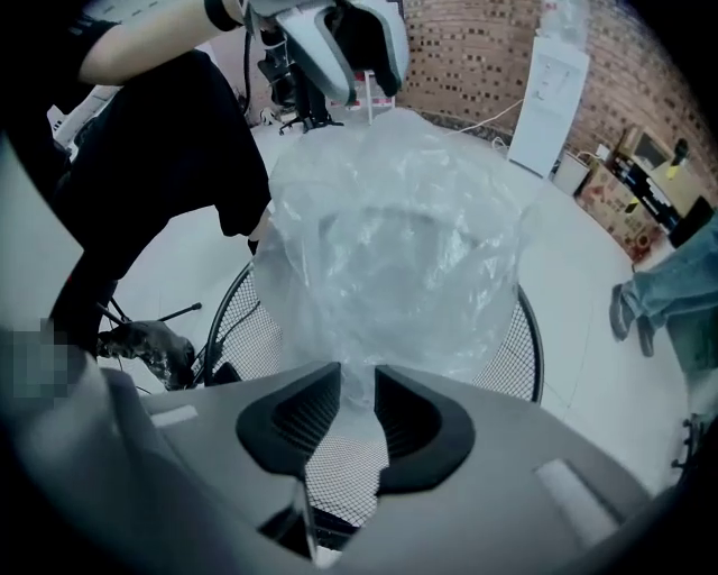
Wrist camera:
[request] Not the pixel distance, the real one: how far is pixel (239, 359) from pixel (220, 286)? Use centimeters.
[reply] 26.8 cm
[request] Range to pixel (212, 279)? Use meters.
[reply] 0.493 m
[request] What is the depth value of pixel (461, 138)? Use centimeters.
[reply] 91.5 cm
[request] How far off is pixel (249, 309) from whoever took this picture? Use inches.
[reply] 16.6 in
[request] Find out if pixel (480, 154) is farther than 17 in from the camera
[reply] Yes
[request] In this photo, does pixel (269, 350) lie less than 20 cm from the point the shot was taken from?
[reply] No
